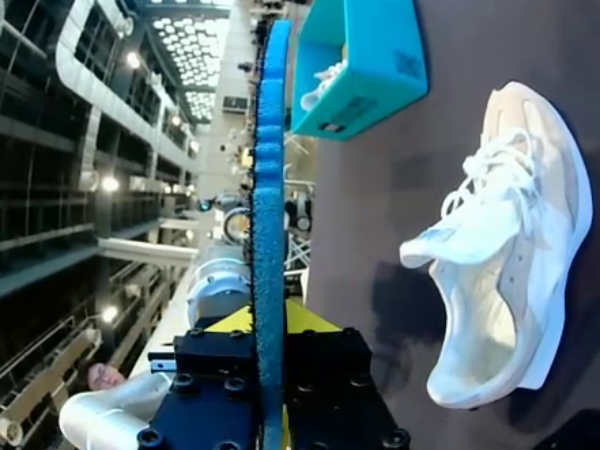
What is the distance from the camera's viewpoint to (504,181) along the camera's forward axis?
169 millimetres

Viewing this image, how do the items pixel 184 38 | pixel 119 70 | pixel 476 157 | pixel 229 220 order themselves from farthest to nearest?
pixel 184 38 > pixel 119 70 > pixel 229 220 > pixel 476 157

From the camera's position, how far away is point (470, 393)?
15.9 centimetres

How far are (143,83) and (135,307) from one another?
6.162 metres

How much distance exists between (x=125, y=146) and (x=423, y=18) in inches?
306.59

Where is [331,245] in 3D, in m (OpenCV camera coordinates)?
(0.085, 0.056, 0.778)

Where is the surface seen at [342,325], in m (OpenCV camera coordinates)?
(0.103, 0.242, 0.654)

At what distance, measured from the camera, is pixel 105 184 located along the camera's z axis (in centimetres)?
572.5

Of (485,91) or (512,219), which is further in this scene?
(485,91)

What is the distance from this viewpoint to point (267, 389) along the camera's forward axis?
7.2 centimetres

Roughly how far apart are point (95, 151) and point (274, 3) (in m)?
5.469

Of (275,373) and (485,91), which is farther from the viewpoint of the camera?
(485,91)

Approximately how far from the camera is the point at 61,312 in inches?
167.64

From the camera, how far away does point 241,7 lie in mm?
5338

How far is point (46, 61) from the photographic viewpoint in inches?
113.73

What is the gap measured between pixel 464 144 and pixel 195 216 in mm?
7227

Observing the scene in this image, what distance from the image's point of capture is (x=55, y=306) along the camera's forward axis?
4.035m

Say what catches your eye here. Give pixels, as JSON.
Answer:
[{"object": "thin blue strip", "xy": [270, 162]}, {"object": "white mesh lace-up shoe", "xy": [502, 258]}]
